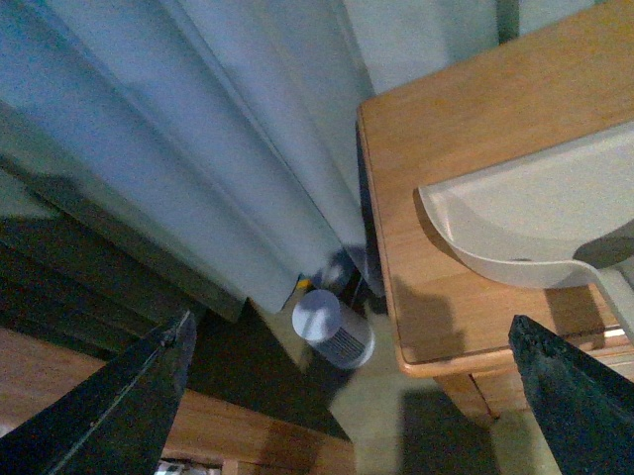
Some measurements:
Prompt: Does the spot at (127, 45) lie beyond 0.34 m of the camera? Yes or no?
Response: Yes

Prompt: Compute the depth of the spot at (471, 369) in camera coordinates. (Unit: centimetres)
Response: 35.4

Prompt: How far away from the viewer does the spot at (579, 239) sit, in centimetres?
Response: 35.7

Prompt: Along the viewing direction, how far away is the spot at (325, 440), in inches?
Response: 27.1

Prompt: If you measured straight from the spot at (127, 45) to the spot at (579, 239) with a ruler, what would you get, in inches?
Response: 20.4

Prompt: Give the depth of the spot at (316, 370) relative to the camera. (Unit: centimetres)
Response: 95.6

